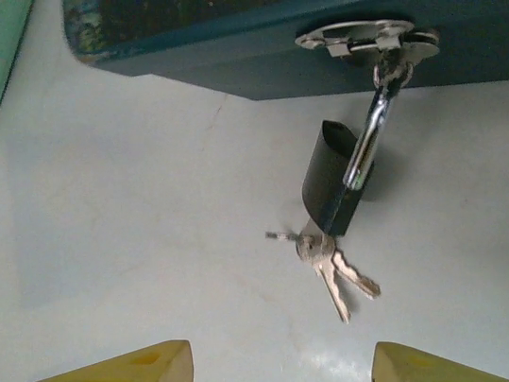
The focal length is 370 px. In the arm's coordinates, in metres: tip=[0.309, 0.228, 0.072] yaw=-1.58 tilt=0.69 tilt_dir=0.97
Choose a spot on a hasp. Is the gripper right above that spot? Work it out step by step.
Hasp: pixel (369, 40)
Going straight down, the gripper lands at: (370, 301)
Error right in the image ≈ 0.021 m
Error up in the image ≈ 0.071 m
Image right, in the arm's axes = (cos(yaw), sin(yaw)) = (cos(-1.58), sin(-1.58)) = (-0.009, -1.000)
Image up, in the arm's axes = (-sin(yaw), cos(yaw)) = (1.000, -0.009)
Move = error right × image right + error up × image up = 0.021 × (-0.009, -1.000) + 0.071 × (1.000, -0.009) = (0.071, -0.022) m
New position = tip + move = (0.309, 0.228) + (0.071, -0.022) = (0.380, 0.206) m
Distance to move = √(0.071² + (-0.022)²) = 0.074 m
Lined up (within 0.02 m)? 0.074 ≥ 0.02, so no
